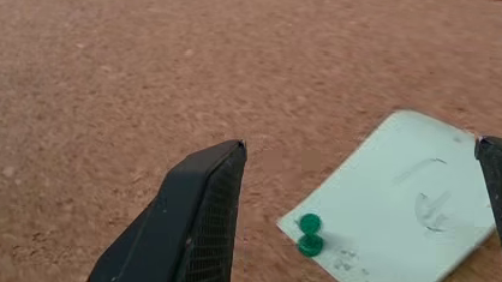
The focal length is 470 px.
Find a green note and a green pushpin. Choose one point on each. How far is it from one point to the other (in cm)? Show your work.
Green note: pixel (406, 207), depth ≈ 14.7 cm
Green pushpin: pixel (310, 234), depth ≈ 13.8 cm
Gap in the image plane ≈ 3.0 cm
Depth gap = 14.7 − 13.8 = 0.9 cm
Straight-line distance = √(gap in the image plane² + depth gap²) = √(3.0² + 0.9²) = 3.1 cm
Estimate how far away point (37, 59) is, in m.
0.211
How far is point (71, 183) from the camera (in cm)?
15.8
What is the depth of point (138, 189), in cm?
15.5
